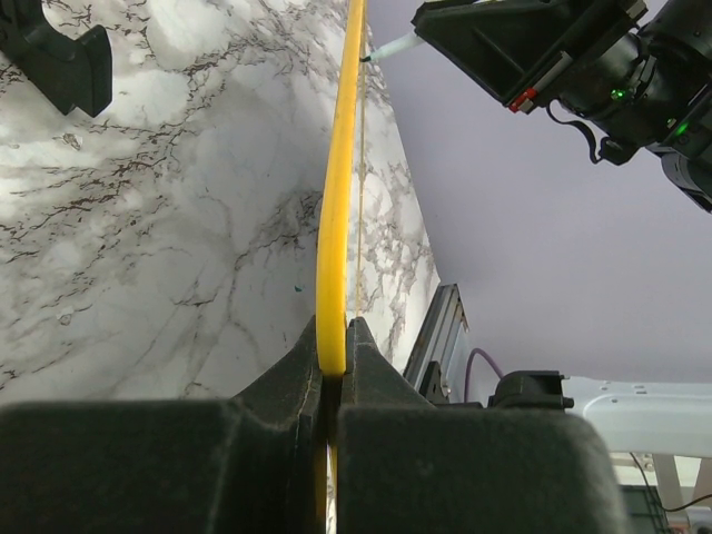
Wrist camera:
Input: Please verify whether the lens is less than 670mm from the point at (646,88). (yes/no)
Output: yes
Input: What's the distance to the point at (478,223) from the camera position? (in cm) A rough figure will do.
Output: 67cm
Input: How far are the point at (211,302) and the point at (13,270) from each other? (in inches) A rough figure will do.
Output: 4in
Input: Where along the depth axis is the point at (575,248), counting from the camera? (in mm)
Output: 652mm
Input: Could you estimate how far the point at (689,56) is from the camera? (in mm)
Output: 293mm
